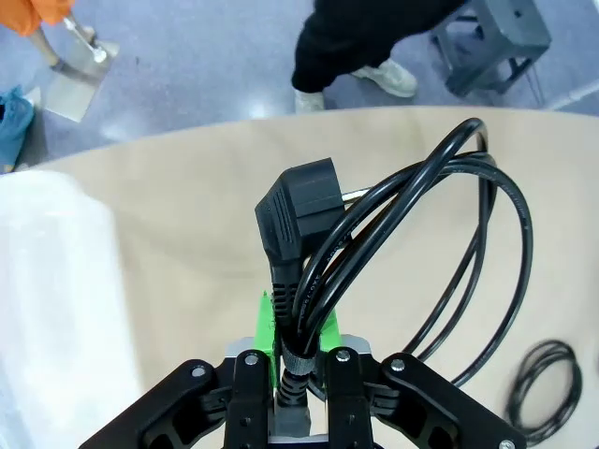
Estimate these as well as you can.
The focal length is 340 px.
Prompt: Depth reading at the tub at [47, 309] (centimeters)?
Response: 32.9 centimeters

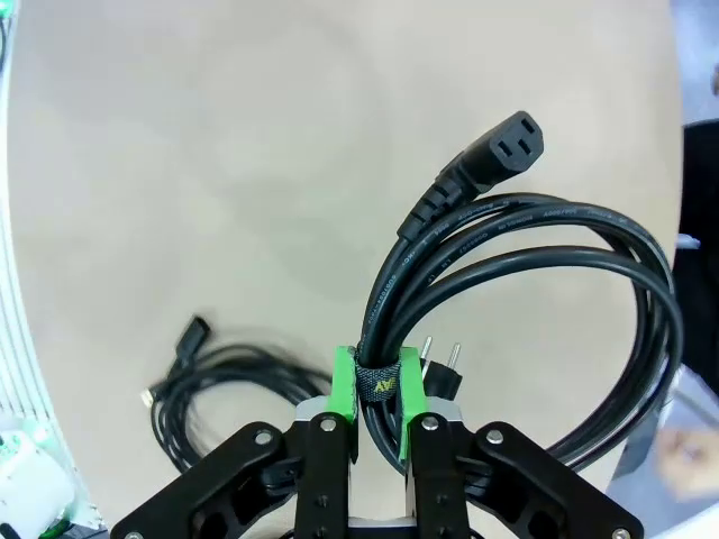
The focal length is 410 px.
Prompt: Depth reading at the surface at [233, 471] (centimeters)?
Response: 8.7 centimeters

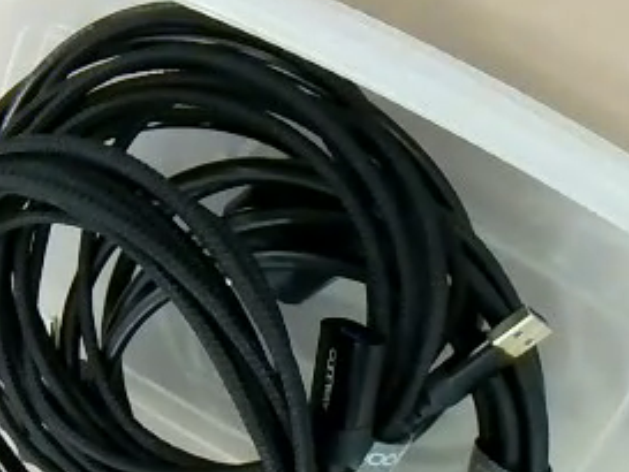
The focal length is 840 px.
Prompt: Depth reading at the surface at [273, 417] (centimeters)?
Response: 17.6 centimeters

